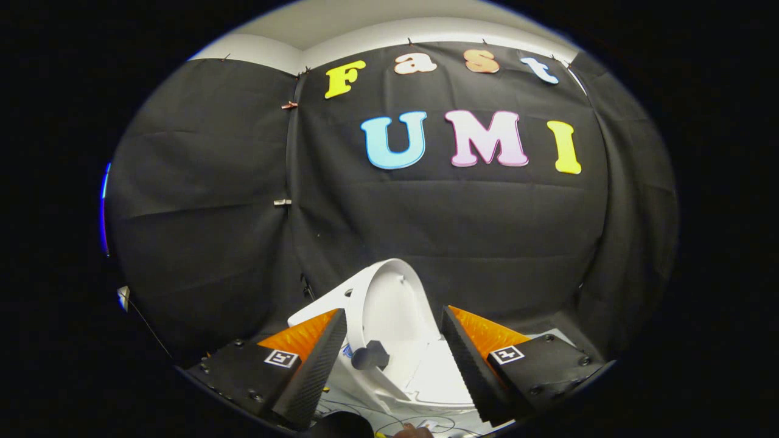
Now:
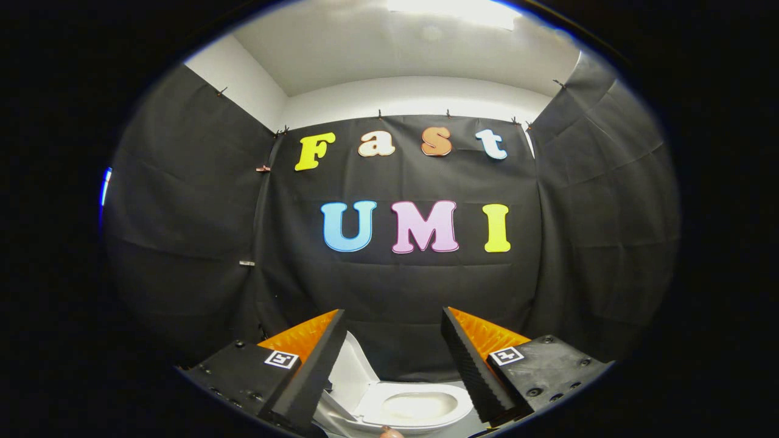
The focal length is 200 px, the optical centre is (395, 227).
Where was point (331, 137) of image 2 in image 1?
[360, 64]
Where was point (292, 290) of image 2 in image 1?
[336, 223]
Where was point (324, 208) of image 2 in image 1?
[364, 125]
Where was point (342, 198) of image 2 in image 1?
[384, 113]
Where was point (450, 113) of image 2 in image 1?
[487, 42]
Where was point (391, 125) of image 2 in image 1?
[425, 49]
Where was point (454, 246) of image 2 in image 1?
[523, 159]
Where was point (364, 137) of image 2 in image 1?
[398, 59]
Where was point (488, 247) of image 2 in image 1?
[559, 166]
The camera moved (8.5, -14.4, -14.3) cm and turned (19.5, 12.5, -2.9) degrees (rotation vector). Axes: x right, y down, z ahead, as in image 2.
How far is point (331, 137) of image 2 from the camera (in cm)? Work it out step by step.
Same point in image 1: (360, 64)
Lens distortion: too large to triangulate
Estimated depth ≈ 138.6 cm
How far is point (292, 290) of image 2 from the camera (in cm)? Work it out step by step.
Same point in image 1: (336, 223)
Lens distortion: too large to triangulate
Estimated depth ≈ 100.9 cm
